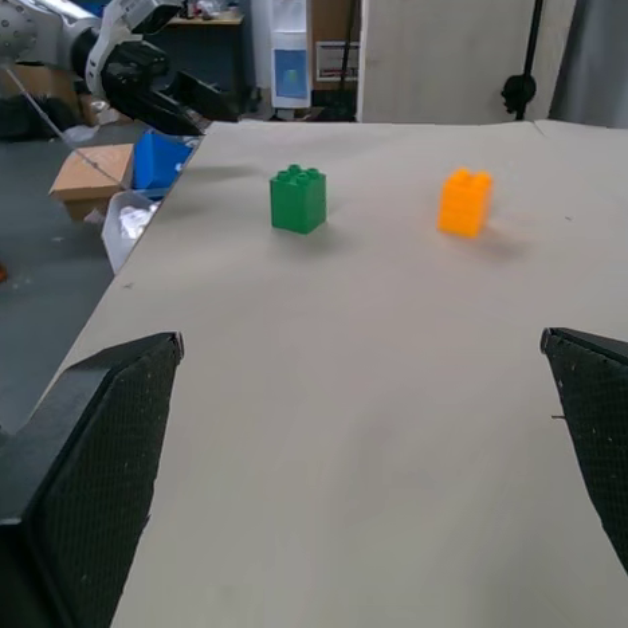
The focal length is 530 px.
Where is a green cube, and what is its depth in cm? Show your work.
Pixel: (298, 200)
Edges: (298, 164), (298, 232)
Apparent size = 232 - 164 = 68 px
Actual size ≈ 4.9 cm
Depth = focal length * actual size / apparent size = 530 * 4.9 / 68 = 38.2 cm
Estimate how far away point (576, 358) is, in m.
0.092
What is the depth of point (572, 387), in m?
0.094
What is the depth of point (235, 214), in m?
0.419
